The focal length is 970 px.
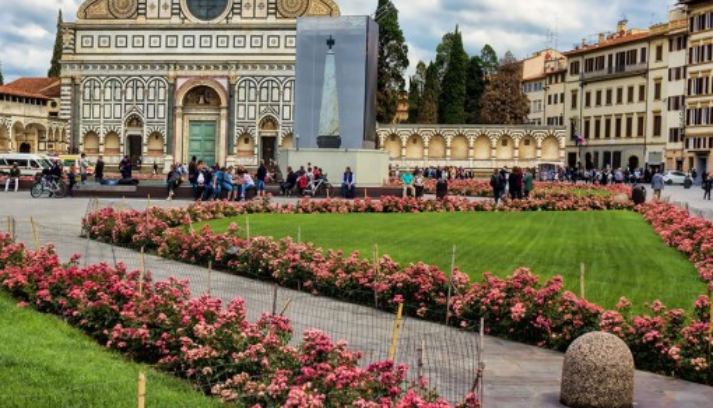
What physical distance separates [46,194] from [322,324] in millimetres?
26570

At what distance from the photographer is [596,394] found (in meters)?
8.79

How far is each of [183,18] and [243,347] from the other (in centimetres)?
7010

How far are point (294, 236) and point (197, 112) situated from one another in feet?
189

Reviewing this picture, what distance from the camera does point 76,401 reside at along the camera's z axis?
24.5 ft

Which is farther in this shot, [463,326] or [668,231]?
[668,231]

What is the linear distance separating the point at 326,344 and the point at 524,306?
423cm

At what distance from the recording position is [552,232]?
22.5 meters

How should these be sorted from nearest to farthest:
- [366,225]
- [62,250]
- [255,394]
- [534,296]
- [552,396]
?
[255,394], [552,396], [534,296], [62,250], [366,225]

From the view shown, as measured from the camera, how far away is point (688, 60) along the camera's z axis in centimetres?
7769

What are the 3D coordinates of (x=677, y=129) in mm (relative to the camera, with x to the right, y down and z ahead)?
(25914, -6079, 79828)

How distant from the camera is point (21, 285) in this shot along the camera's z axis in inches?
462

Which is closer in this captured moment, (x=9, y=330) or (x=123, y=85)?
(x=9, y=330)

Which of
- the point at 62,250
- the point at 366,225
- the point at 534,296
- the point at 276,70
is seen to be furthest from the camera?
the point at 276,70

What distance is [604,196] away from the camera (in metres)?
35.1

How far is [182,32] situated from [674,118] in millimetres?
40441

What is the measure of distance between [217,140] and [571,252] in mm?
60023

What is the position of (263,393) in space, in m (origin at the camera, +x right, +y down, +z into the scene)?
(-0.72, 1.47, 7.55)

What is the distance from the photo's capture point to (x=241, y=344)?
28.5 ft

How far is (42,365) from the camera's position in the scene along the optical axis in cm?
845

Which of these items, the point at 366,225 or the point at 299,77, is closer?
the point at 366,225

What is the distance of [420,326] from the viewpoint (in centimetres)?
1243

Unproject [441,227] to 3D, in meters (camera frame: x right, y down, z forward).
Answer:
(2.02, 0.55, 23.36)
